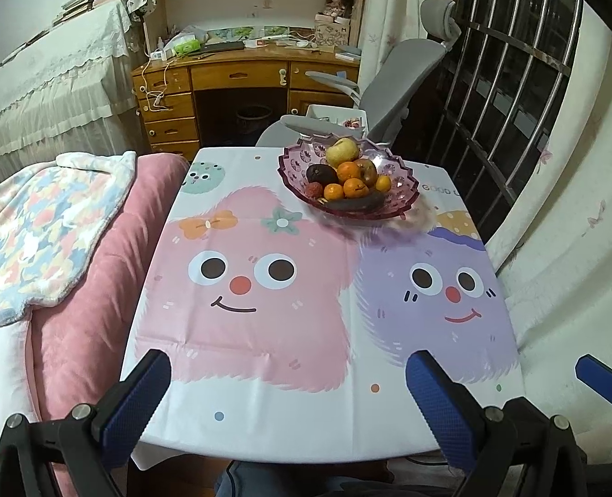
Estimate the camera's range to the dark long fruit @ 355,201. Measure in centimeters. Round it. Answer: 49
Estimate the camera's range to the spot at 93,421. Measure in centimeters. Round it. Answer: 5
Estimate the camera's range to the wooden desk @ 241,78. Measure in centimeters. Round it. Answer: 118
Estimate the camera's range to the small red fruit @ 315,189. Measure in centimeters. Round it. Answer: 51
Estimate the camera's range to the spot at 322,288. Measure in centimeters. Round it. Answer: 44
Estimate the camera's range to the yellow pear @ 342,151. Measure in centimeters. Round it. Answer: 55
